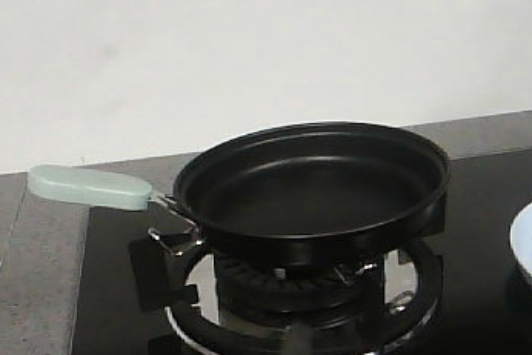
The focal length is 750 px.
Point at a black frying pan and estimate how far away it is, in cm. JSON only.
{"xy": [309, 194], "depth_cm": 49.1}
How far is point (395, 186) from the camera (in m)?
0.480
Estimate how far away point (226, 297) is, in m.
0.464
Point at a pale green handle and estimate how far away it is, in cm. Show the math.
Location: (60, 183)
Edge pixels: (29, 179), (151, 194)
Apparent size = sqrt((151 - 29)**2 + (194 - 179)**2) = 123 px
Actual size ~ 6.3 cm
Distance from the camera = focal length * actual size / apparent size = 750 * 6.3 / 123 = 38.4 cm
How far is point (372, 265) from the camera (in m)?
0.436
